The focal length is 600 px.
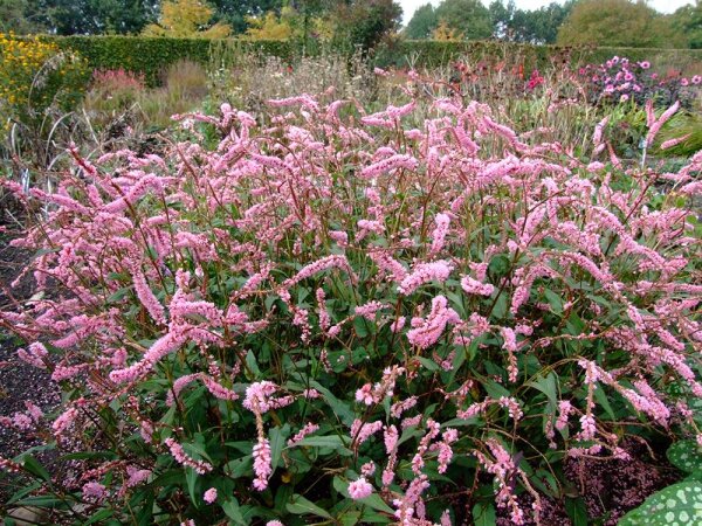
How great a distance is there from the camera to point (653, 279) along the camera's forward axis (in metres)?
2.28

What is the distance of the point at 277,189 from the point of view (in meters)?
2.23

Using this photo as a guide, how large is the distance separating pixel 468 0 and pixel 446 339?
7333 centimetres

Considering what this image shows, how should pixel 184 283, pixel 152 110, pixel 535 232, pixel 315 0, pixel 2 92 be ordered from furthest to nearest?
pixel 315 0, pixel 152 110, pixel 2 92, pixel 535 232, pixel 184 283

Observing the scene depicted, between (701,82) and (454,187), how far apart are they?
965cm

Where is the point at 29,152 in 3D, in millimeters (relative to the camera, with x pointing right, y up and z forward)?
(-3712, 1278, 6910)

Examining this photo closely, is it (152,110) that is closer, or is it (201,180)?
(201,180)

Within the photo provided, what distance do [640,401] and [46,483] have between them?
1.65m

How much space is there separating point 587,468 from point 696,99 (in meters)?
10.4

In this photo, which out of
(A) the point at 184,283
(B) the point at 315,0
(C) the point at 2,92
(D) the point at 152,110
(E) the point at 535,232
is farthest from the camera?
(B) the point at 315,0

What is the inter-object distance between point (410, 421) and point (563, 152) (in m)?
1.41

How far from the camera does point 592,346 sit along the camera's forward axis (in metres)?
2.02

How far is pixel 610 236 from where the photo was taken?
212cm

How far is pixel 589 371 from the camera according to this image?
1.36 meters

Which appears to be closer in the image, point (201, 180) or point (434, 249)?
point (434, 249)

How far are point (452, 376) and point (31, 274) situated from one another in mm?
4600

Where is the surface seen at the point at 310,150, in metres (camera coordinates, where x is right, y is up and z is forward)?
(-0.16, 0.45, 2.36)

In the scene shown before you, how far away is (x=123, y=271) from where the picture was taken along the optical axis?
204 centimetres

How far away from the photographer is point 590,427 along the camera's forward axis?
1.31 m

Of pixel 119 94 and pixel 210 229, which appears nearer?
pixel 210 229

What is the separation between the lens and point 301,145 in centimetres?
256

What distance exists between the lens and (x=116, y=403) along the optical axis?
1.77 metres

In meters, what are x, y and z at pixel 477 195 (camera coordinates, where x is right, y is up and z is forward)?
(0.53, 0.28, 2.51)
